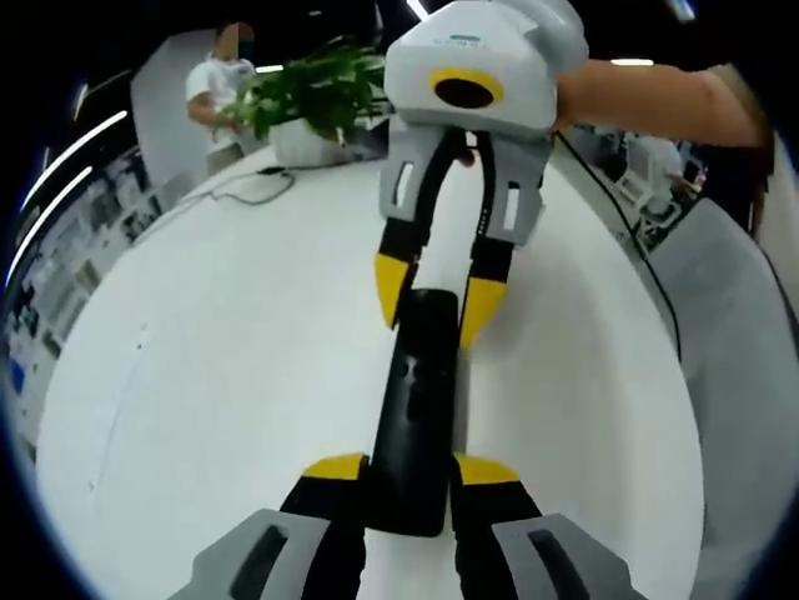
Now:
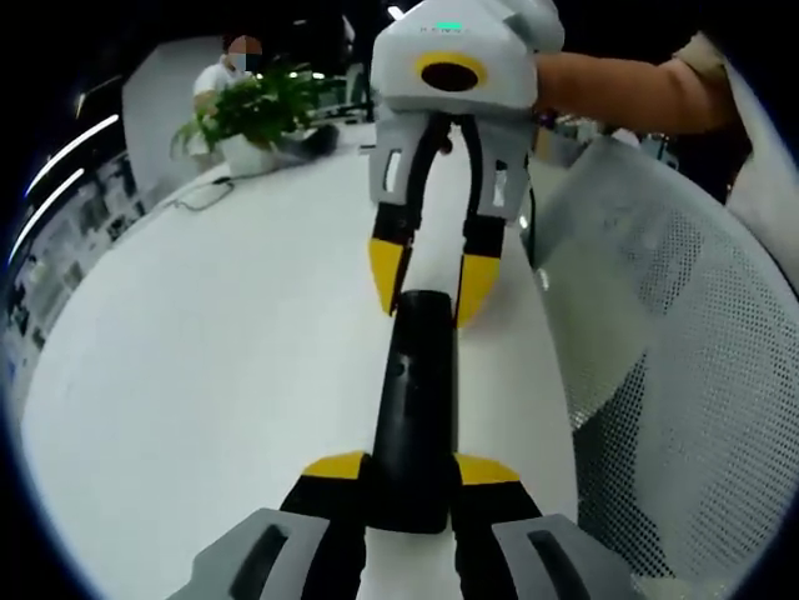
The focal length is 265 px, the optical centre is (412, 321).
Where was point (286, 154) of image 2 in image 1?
[355, 145]
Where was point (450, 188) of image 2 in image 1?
[558, 207]
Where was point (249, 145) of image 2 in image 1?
[309, 132]
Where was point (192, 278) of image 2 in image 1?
[302, 298]
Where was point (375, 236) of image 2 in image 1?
moved
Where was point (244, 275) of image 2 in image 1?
hidden
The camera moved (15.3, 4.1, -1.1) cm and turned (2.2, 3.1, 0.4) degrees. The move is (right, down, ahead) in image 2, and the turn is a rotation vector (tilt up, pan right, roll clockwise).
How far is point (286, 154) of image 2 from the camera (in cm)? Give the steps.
Same point in image 1: (355, 145)
Lens distortion: too large to triangulate
Depth by eye ≈ 48.8 cm
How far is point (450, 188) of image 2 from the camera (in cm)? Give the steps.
Same point in image 1: (558, 207)
Lens distortion: too large to triangulate
Depth by eye ≈ 37.7 cm
